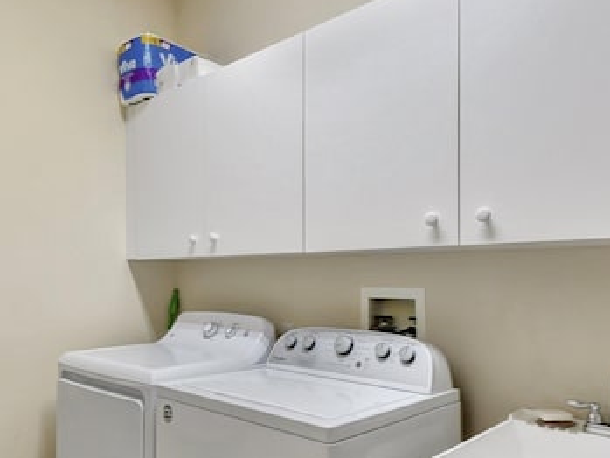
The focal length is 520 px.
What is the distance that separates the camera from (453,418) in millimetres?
1631

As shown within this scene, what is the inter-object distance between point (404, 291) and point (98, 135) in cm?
156

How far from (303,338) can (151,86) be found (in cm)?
135

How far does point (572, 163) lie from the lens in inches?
52.3

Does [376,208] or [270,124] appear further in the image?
[270,124]

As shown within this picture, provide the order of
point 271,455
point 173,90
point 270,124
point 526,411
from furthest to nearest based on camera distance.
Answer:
point 173,90, point 270,124, point 526,411, point 271,455

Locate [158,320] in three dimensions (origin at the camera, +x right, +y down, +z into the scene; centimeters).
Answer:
(-77, 48, 261)

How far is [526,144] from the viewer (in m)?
1.39

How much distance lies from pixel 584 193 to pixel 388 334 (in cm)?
74

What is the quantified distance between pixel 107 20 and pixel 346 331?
72.6 inches

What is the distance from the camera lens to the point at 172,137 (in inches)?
90.2

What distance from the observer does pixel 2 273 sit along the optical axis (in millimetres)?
2003

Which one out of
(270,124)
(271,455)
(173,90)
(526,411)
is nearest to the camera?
(271,455)

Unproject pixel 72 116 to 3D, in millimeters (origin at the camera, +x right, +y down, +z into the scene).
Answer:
(-1062, -511, 2294)

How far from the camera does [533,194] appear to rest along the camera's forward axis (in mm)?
1376

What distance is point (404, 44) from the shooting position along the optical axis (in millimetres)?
1622

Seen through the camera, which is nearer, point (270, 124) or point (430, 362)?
point (430, 362)

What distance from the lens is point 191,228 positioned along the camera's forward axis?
2170 mm

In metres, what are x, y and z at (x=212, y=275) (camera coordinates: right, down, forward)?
(-0.47, 0.23, 2.53)

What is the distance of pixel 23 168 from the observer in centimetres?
210

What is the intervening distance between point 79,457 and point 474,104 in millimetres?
1764

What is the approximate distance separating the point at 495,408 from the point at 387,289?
0.52 metres
